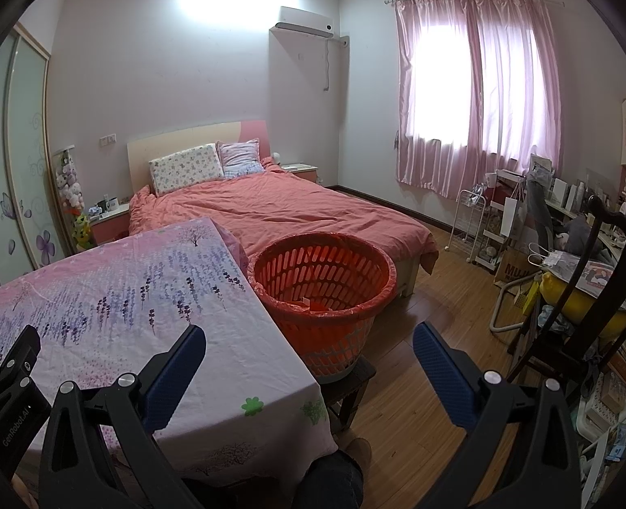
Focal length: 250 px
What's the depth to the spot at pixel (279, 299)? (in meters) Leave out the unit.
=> 0.58
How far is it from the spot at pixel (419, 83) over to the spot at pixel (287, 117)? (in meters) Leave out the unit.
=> 1.53
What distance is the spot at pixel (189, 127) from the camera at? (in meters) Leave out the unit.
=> 2.01
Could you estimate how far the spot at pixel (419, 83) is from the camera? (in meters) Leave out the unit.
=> 1.95
